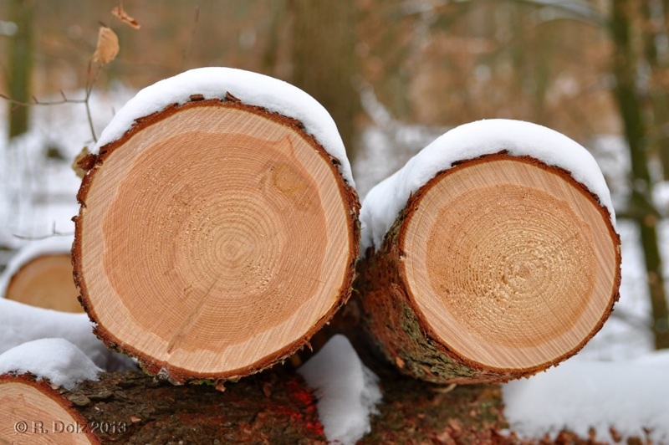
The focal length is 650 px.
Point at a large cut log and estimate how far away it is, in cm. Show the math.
Location: (216, 227)
Edges: (168, 377), (263, 76)
Size in the image = √((263 − 168)² + (377 − 76)²) = 316 px
Physical size ≈ 37.0 cm
Distance = focal length × physical size ÷ size in the image = 650 × 37.0 ÷ 316 = 76.1 cm
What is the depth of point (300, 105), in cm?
77.8
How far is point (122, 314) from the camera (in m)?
0.761
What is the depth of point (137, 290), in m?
0.760
